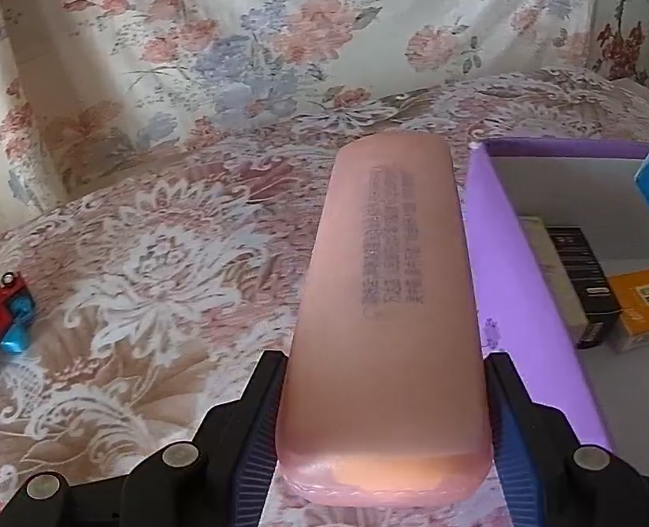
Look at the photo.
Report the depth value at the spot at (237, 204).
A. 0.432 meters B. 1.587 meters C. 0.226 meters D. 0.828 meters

A. 0.432 meters

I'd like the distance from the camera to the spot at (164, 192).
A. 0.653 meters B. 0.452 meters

B. 0.452 meters

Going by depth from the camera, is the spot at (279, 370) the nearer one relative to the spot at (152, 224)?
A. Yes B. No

A. Yes

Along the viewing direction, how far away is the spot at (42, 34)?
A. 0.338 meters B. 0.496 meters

B. 0.496 meters

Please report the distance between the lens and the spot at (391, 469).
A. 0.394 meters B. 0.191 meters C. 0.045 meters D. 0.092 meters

D. 0.092 meters

